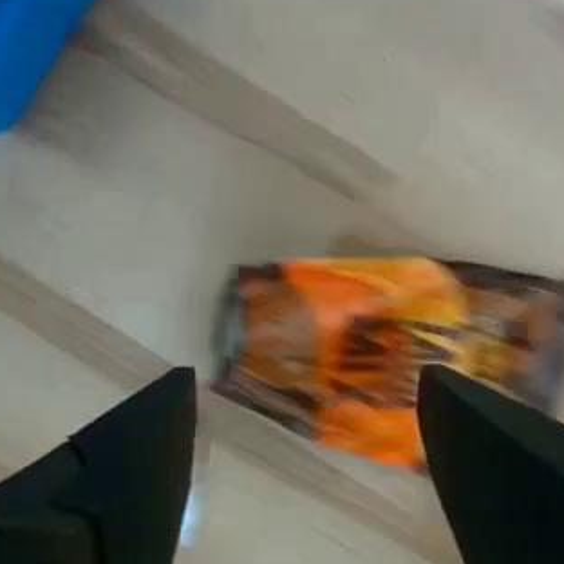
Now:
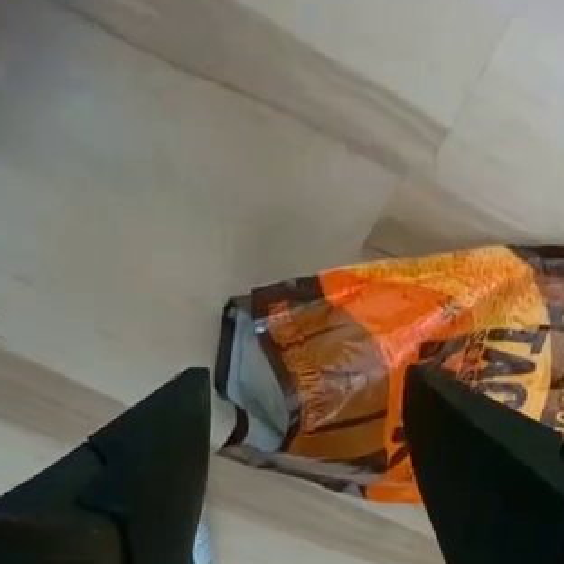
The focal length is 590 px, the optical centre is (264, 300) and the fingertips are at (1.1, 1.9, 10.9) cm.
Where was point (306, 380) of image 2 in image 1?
[259, 322]
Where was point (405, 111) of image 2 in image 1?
[366, 160]
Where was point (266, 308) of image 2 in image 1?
[246, 280]
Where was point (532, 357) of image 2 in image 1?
[453, 348]
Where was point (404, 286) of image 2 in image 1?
[347, 279]
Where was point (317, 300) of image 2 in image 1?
[281, 280]
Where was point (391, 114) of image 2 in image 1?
[355, 161]
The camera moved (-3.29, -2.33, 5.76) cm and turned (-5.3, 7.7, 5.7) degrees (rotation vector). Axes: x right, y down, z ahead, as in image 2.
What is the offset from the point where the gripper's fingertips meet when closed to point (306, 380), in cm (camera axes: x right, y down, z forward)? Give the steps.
Same point in image 1: (259, 322)
Lens distortion: small
With the camera's turn undone = (259, 322) rotated by (5.3, -7.7, -5.7) degrees = (179, 272)
Shift in x = 179 - 306 = -127 px
Pixels from centre = 179 - 264 = -85 px
Depth = (focal length * move right - pixels from centre * move ahead) / shift = (590 * (-3.29) - (-85) * 5.76) / (-127) = (-1941.1 - (-489.6)) / (-127) = -1451.5 / (-127) = 11.4 cm
Right of the camera = (x - centre x) * depth / focal length = (306 - 264) * 11.4 / 590 = 0.8 cm
Down from the camera = (y - centre y) * depth / focal length = (380 - 300) * 11.4 / 590 = 1.5 cm
Offset = (right, down, depth) - fingertips = (0.8, 1.5, 11.4) - (1.1, 1.9, 10.9) = (-0.3, -0.4, 0.5) cm
If I closed now, would that point be between the fingertips? maybe
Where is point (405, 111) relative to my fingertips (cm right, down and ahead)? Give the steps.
Same point in image 1: (366, 160)
Lens distortion: small
With the camera's turn undone = (366, 160) rotated by (5.3, -7.7, -5.7) degrees = (270, 97)
Shift in x = 270 - 405 = -135 px
Pixels from centre = 270 - 264 = 6 px
Depth = (focal length * move right - pixels from centre * move ahead) / shift = (590 * (-3.29) - 6 * 5.76) / (-135) = (-1941.1 - 34.56) / (-135) = -1975.66 / (-135) = 14.6 cm
Right of the camera = (x - centre x) * depth / focal length = (405 - 264) * 14.6 / 590 = 3.5 cm
Down from the camera = (y - centre y) * depth / focal length = (111 - 300) * 14.6 / 590 = -4.7 cm
Offset = (right, down, depth) - fingertips = (3.5, -4.7, 14.6) - (1.1, 1.9, 10.9) = (2.4, -6.6, 3.7) cm
If I closed now, would that point be between the fingertips? no
